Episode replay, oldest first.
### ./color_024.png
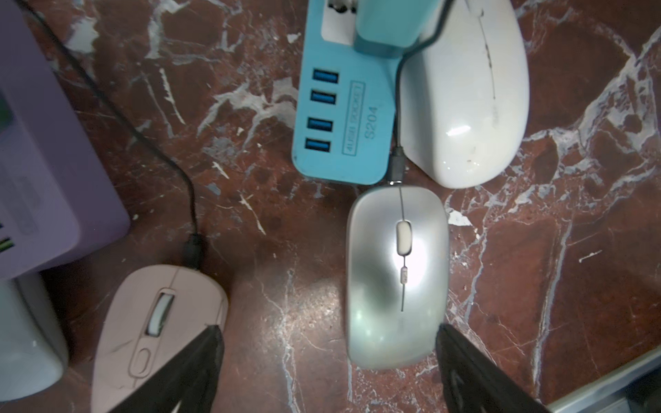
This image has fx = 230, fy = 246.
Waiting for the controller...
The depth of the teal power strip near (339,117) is 116 mm.
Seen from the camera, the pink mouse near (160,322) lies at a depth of 118 mm.
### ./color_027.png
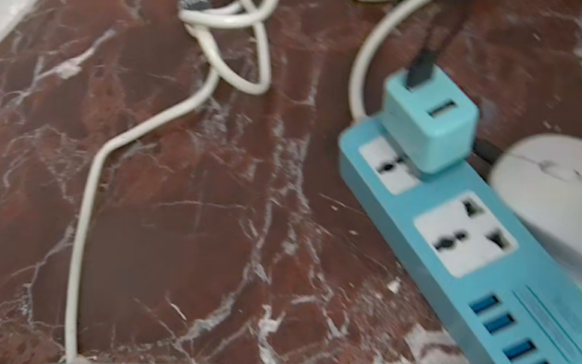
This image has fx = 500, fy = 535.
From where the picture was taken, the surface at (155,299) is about 320 mm away.
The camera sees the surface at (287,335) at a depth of 305 mm.
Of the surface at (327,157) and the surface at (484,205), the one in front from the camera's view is the surface at (484,205).
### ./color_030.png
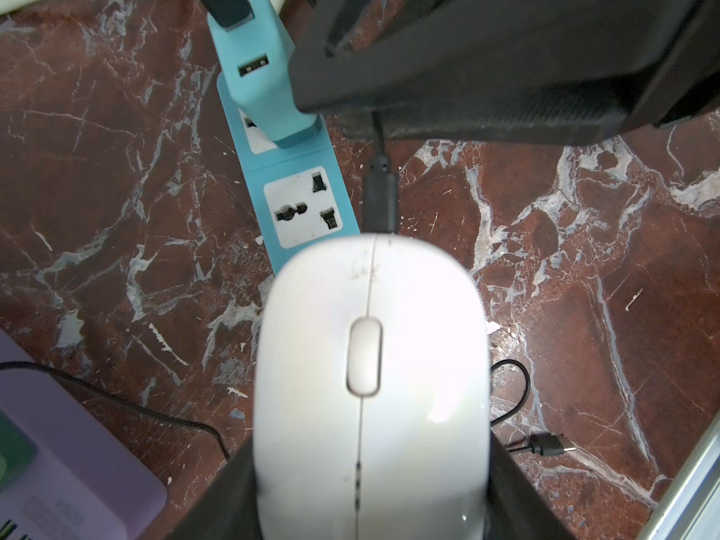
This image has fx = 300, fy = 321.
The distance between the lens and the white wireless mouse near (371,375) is 67 mm.
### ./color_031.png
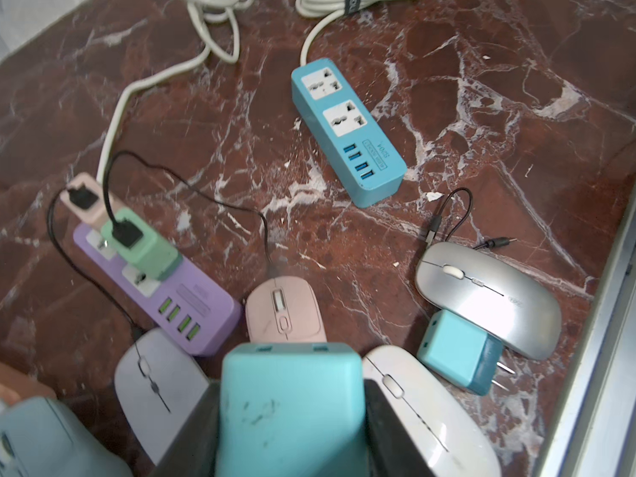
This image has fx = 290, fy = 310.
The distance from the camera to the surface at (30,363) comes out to 226 mm.
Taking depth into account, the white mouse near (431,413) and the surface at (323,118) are 247 mm apart.
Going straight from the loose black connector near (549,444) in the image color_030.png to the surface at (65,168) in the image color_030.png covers 332 mm.
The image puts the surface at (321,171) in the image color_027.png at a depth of 353 mm.
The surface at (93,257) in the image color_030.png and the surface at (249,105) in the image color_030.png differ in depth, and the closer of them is the surface at (249,105) in the image color_030.png.
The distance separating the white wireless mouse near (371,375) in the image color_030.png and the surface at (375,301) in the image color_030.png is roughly 15 mm.
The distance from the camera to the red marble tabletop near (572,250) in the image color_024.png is 163 mm.
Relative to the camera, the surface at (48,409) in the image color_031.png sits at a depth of 181 mm.
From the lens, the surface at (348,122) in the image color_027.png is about 368 mm away.
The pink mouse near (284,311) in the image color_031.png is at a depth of 219 mm.
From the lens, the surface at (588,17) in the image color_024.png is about 152 mm away.
